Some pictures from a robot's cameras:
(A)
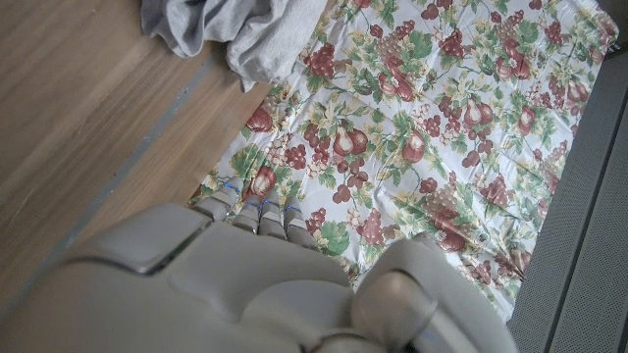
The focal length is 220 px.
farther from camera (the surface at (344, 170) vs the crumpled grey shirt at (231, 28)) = The surface at (344, 170)
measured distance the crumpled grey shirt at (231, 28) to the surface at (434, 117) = 612 millimeters
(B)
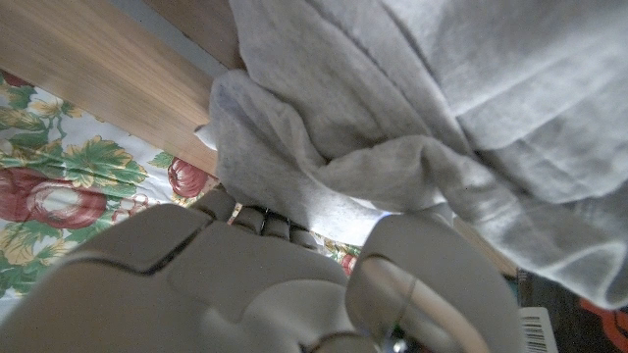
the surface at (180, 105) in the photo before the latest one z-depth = 244 millimeters
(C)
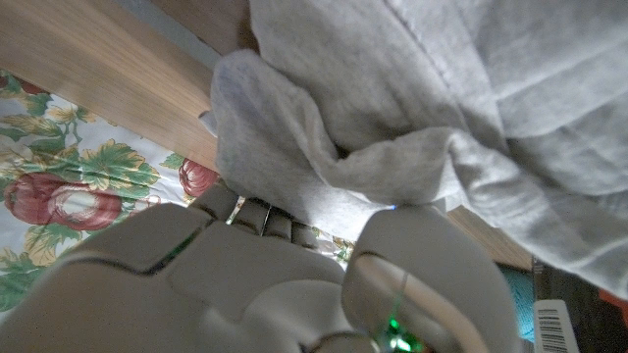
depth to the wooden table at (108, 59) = 162 millimeters
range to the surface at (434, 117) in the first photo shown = 632 millimeters
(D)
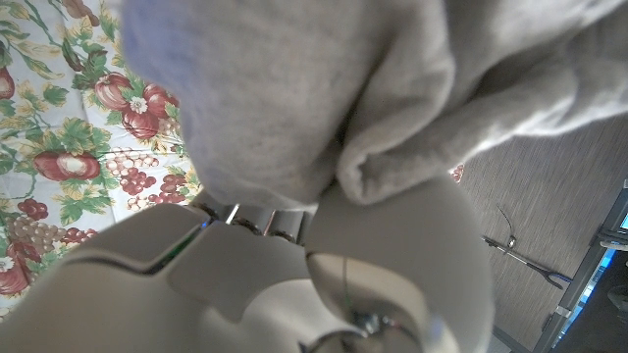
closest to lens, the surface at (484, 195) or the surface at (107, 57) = The surface at (107, 57)
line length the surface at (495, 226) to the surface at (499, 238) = 84 millimeters
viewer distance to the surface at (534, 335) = 1506 millimeters
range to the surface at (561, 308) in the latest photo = 1399 millimeters
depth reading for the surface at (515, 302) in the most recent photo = 1590 millimeters
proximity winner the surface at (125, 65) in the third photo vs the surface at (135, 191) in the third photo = The surface at (125, 65) in the third photo
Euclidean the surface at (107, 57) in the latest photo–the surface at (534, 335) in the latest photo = 2543 millimeters
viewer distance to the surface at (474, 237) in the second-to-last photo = 285 millimeters
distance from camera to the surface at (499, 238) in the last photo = 1663 millimeters
